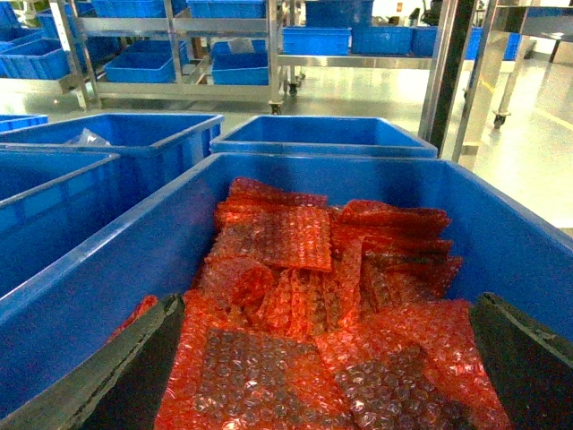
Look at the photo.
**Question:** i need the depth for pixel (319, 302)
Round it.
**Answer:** That's 34 centimetres.

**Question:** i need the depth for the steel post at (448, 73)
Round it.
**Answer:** That's 74 centimetres.

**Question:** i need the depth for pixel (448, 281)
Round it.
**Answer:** That's 43 centimetres.

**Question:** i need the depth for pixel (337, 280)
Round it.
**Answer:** That's 37 centimetres.

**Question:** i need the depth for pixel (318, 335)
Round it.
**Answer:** That's 29 centimetres.

